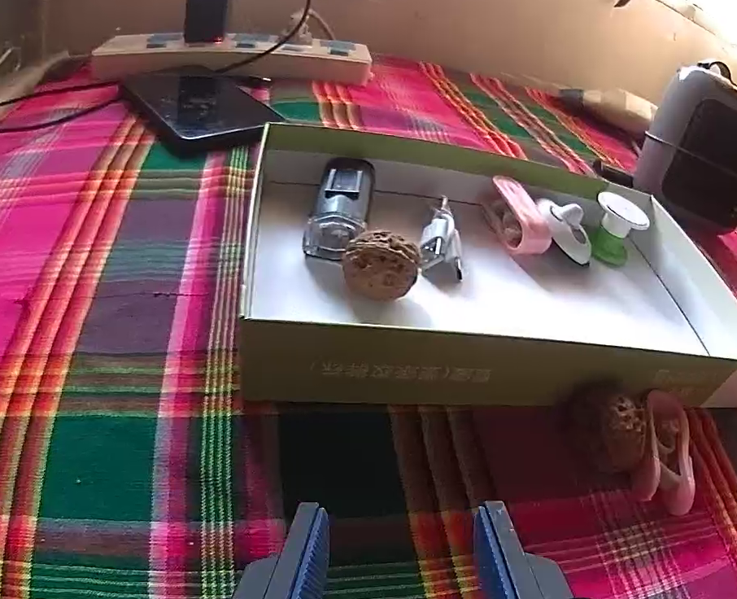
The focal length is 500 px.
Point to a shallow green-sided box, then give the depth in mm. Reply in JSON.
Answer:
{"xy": [482, 369], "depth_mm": 157}

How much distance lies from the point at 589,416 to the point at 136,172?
0.26 metres

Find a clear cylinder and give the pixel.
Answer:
[340,207]

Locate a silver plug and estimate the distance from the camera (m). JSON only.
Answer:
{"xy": [442, 239], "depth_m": 0.225}

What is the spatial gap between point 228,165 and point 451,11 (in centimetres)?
43.0

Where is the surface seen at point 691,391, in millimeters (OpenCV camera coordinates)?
(142, 35, 185)

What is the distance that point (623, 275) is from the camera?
0.882ft

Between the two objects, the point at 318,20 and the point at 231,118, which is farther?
the point at 318,20

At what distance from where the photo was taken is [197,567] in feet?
0.38

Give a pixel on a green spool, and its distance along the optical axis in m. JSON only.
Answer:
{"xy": [617, 227], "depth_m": 0.263}

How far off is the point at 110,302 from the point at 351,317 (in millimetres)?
97

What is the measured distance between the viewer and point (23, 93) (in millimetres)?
357

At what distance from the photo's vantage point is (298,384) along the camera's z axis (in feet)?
0.50

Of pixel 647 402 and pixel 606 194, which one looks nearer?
pixel 647 402

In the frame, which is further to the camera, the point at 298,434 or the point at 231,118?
the point at 231,118

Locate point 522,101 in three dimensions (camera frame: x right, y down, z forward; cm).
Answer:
(17.0, -23.4, 52.8)

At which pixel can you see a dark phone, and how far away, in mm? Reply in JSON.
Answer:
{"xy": [198, 109], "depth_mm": 309}

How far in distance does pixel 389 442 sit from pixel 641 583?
0.10m

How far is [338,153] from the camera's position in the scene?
0.26 meters

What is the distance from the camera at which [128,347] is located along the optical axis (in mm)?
167

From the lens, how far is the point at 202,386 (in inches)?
6.31

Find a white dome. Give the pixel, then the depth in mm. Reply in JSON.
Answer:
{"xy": [568, 231], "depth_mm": 249}

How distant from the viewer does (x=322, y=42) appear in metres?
0.45
